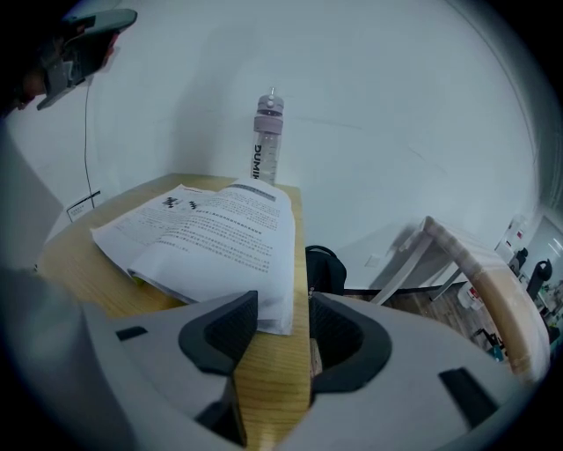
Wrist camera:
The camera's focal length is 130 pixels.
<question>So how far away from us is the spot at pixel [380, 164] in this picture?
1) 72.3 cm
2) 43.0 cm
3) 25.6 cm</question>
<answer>2</answer>
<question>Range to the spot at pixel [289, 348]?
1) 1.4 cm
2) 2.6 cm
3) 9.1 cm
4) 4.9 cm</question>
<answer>3</answer>
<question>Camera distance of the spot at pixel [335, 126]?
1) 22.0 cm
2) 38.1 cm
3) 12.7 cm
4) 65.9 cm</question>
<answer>2</answer>
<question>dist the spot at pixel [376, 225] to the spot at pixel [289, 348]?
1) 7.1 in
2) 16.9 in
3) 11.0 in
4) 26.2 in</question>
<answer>4</answer>
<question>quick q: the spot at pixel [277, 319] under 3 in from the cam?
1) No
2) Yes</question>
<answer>1</answer>
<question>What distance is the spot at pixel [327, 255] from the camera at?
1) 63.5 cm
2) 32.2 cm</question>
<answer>1</answer>
